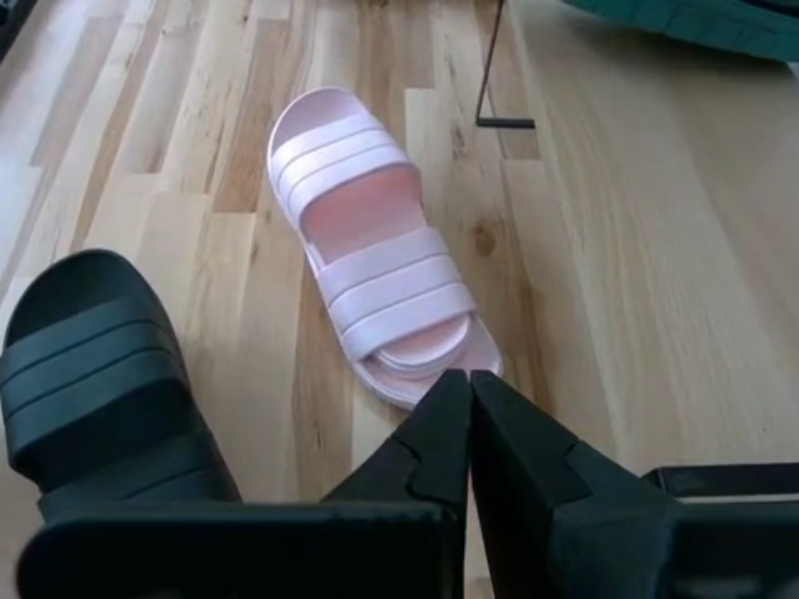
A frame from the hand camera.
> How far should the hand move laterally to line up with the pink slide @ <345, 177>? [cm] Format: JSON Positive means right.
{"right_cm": -6.8}
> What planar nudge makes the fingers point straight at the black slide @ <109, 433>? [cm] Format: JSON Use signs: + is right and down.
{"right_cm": -18.2, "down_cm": 10.8}
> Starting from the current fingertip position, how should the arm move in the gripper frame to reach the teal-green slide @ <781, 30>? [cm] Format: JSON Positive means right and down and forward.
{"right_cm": 21.8, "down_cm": -10.4, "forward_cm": 29.0}
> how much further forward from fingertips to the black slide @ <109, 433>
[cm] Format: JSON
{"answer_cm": 14.9}
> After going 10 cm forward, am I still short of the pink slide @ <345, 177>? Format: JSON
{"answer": true}
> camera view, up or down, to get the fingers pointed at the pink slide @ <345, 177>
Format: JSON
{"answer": "up"}
